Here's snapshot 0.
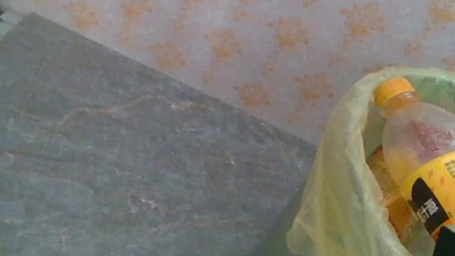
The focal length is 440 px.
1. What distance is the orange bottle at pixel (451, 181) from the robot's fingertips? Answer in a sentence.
The orange bottle at pixel (451, 181) is located 242 mm from the end effector's fingertips.
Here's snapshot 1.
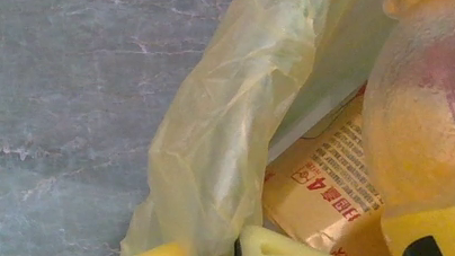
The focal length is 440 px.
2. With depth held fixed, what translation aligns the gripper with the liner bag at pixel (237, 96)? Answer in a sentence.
In the plane at right angles to the fingers, the tool must move to align with the liner bag at pixel (237, 96) by 5 mm to the right and 27 mm up.
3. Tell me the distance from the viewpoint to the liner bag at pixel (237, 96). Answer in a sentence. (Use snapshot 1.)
Relative to the camera, the liner bag at pixel (237, 96) sits at a depth of 98 mm.
